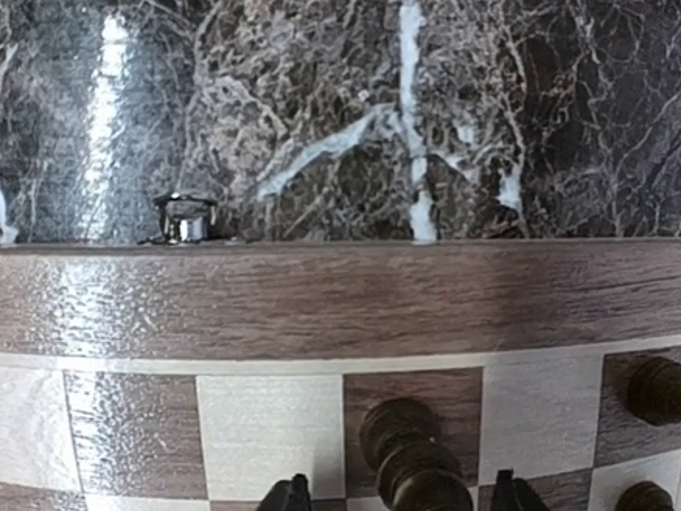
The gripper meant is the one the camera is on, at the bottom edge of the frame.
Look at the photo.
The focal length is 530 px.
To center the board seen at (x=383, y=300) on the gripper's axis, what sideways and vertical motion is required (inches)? It's 0.2 inches left and 1.1 inches up.
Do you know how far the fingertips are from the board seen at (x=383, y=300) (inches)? 1.6 inches from the fingertips.
